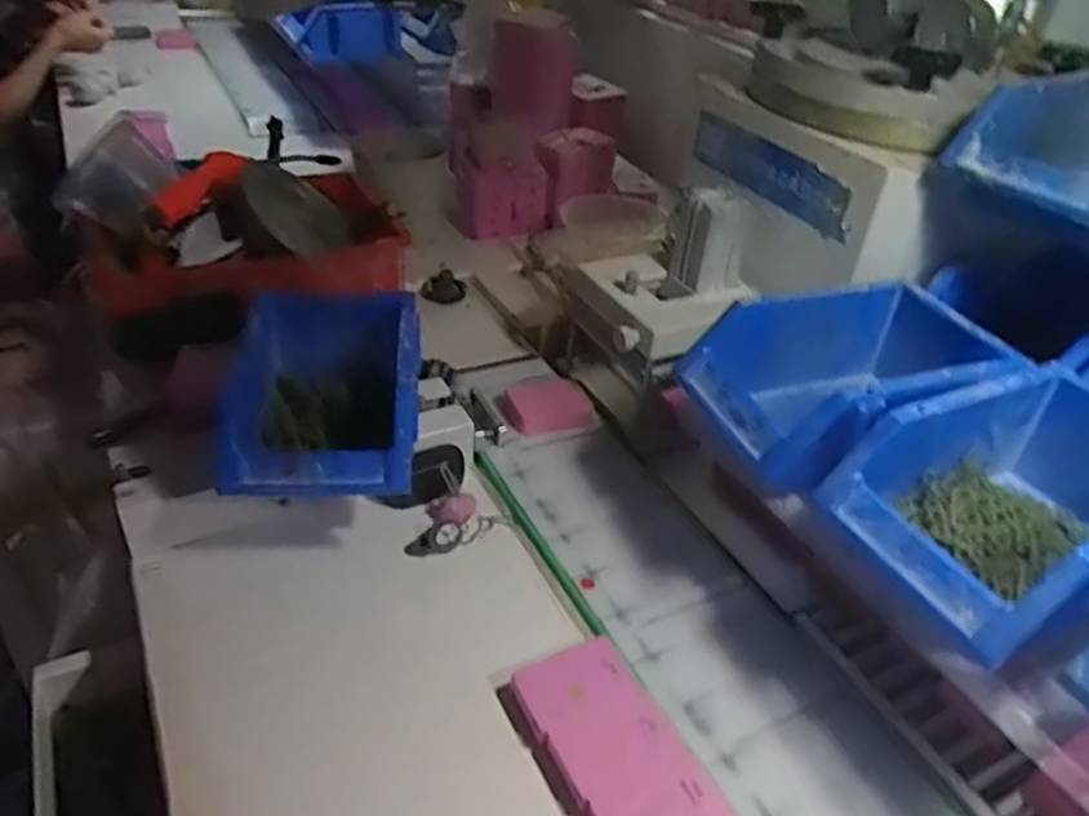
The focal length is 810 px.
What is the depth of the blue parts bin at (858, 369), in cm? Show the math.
Endpoints: (712, 451), (957, 314)
Real size ≈ 18.2 cm
Size in pixels = √((957 - 712)² + (451 - 314)²) = 281 px
Distance from the camera = focal length · real size / size in pixels = 810 · 18.2 / 281 = 52.5 cm
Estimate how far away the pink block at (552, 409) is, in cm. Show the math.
Endpoints: (502, 412), (590, 399)
Real size ≈ 7.5 cm
Size in pixels = √((590 - 502)² + (412 - 399)²) = 89 px
Distance from the camera = focal length · real size / size in pixels = 810 · 7.5 / 89 = 68.3 cm
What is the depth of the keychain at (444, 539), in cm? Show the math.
Endpoints: (406, 544), (491, 529)
Real size ≈ 6.3 cm
Size in pixels = √((491 - 406)² + (544 - 529)²) = 86 px
Distance from the camera = focal length · real size / size in pixels = 810 · 6.3 / 86 = 59.3 cm
